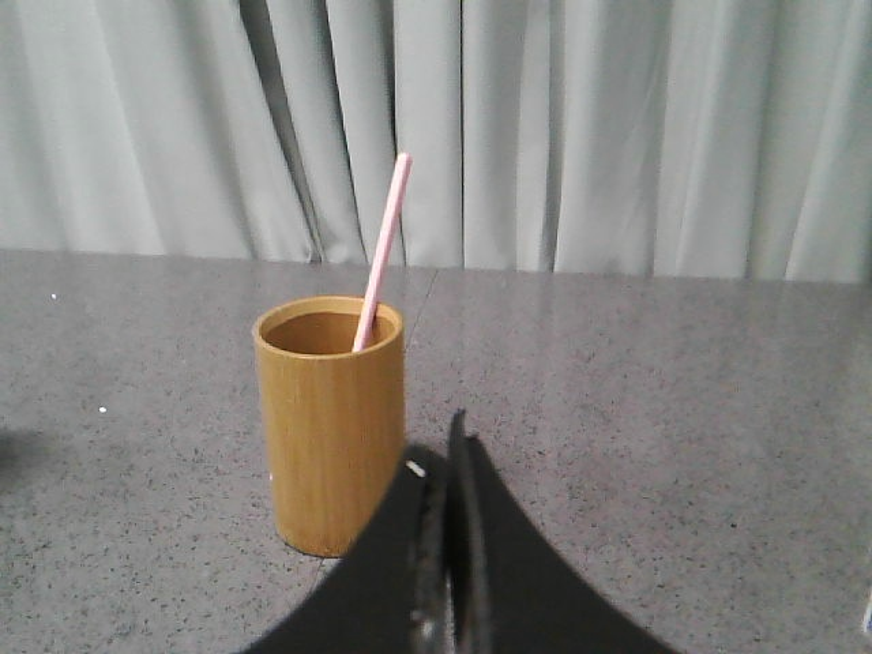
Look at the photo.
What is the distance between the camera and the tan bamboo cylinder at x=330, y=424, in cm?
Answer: 34.7 cm.
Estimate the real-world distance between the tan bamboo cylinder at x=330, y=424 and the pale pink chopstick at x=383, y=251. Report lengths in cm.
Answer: 9.9 cm.
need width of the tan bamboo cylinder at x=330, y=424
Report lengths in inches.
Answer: 3.0 in.
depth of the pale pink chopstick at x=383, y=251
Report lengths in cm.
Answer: 37.5 cm.
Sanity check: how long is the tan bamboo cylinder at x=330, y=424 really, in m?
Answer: 0.149 m.
